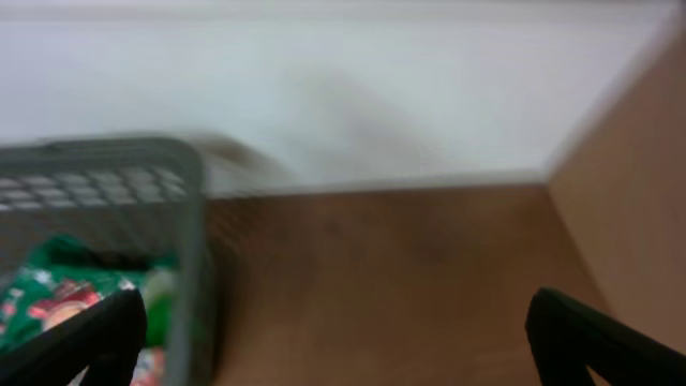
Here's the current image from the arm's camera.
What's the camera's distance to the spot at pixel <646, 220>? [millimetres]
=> 518 millimetres
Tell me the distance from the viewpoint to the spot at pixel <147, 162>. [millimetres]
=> 387 millimetres
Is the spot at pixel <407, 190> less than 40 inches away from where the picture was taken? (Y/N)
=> Y
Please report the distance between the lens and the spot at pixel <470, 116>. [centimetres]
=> 57.1 centimetres
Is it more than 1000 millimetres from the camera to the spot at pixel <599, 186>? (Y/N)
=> N
